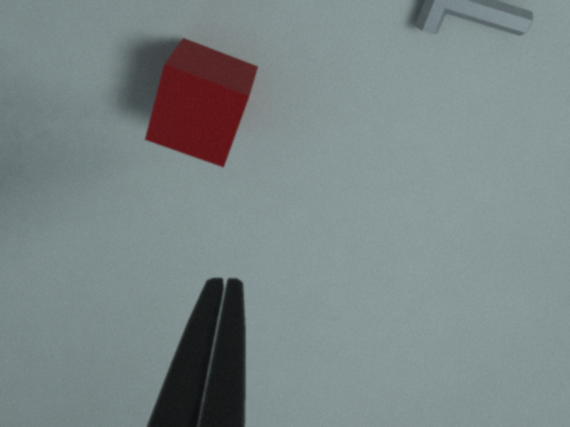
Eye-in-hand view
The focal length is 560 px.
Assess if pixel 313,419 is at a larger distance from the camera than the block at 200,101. yes
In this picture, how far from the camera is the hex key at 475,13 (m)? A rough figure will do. The depth is 0.18 metres.
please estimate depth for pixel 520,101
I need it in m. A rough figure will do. Roughly 0.20 metres.
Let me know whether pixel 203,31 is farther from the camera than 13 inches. no
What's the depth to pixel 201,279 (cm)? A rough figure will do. Roughly 26 centimetres from the viewpoint.
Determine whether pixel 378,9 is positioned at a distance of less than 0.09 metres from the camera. no
